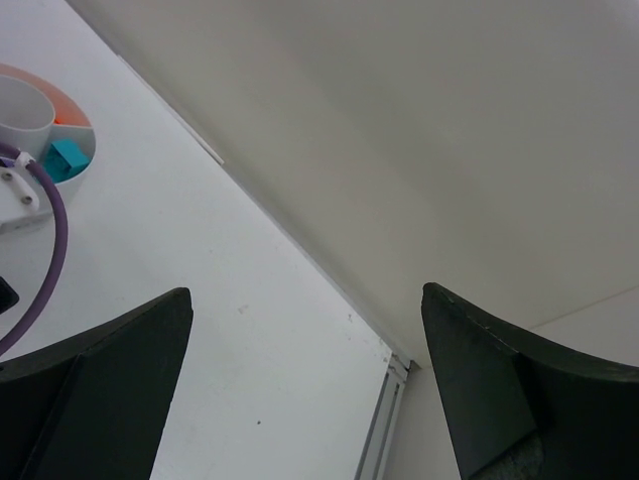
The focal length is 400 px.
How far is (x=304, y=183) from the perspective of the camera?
26.34 inches

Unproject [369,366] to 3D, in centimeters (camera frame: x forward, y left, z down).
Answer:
(67.1, -8.5, 21.4)

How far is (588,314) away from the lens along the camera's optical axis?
590 millimetres

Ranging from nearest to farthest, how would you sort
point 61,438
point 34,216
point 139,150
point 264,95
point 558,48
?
point 61,438, point 34,216, point 558,48, point 139,150, point 264,95

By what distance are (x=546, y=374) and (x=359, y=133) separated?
1.828ft

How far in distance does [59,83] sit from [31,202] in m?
0.365

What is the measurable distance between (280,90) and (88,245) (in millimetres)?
346

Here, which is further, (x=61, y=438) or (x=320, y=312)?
(x=320, y=312)

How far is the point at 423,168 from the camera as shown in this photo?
58.5cm

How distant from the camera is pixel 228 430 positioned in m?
0.454

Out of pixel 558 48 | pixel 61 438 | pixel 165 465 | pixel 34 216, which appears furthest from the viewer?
pixel 558 48

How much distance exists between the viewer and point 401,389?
2.355 ft

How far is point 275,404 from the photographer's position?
1.681ft

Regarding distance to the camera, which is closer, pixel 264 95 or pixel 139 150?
pixel 139 150

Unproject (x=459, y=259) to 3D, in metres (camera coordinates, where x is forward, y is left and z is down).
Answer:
(0.637, -0.224, 0.031)

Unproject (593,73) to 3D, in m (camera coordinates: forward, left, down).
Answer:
(0.459, -0.319, -0.194)

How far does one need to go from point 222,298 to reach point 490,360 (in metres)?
0.486

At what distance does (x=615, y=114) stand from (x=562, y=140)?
5.9 centimetres

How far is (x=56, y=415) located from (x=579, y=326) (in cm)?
68.0

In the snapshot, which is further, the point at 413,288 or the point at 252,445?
the point at 413,288

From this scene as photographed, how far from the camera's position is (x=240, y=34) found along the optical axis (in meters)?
0.583

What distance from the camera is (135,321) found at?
0.106m

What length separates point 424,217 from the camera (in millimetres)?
623
